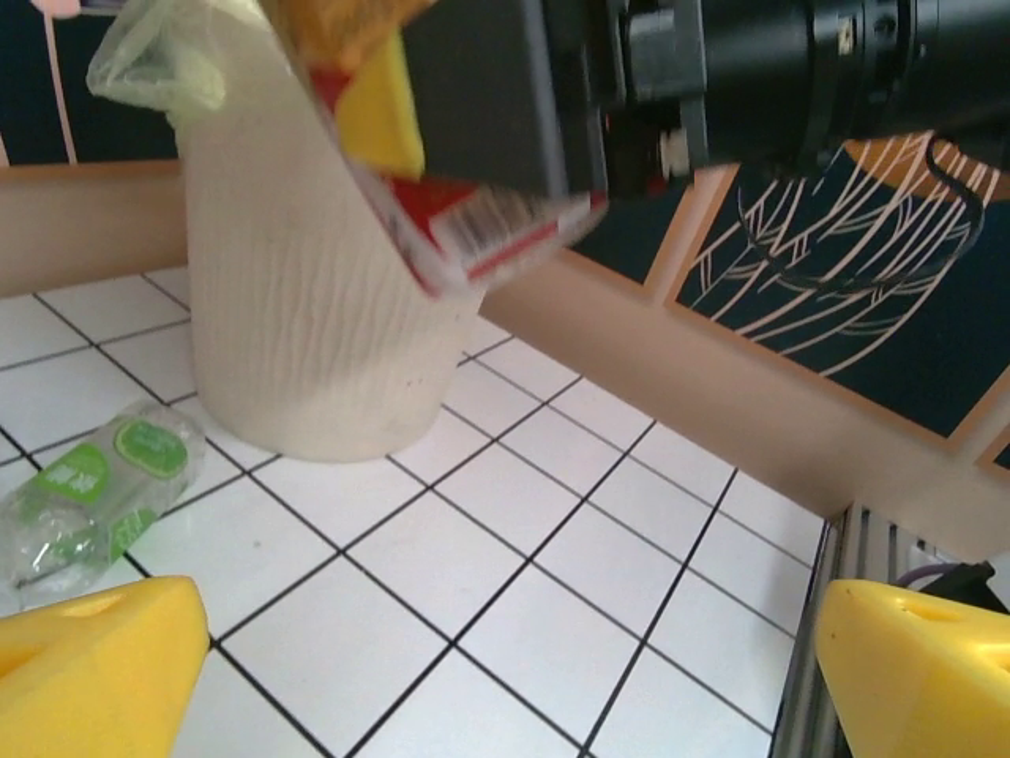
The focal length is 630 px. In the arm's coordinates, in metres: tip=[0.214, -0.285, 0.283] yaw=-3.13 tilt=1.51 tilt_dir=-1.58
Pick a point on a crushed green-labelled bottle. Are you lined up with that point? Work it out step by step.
Crushed green-labelled bottle: pixel (87, 490)
Where the gripper would land if it went straight down: below the image
Error right in the image ≈ -0.182 m
Error up in the image ≈ 0.205 m
Image right, in the arm's axes = (cos(yaw), sin(yaw)) = (cos(-3.13), sin(-3.13)) = (-1.000, -0.012)
Image up, in the arm's axes = (-sin(yaw), cos(yaw)) = (0.012, -1.000)
Move = error right × image right + error up × image up = -0.182 × (-1.000, -0.012) + 0.205 × (0.012, -1.000) = (0.184, -0.203) m
Target = tip + move = (0.214, -0.285) + (0.184, -0.203) = (0.398, -0.488) m
Distance to move = √(0.184² + (-0.203)²) = 0.274 m
Lined up (within 0.02 m)? 0.274 ≥ 0.02, so no
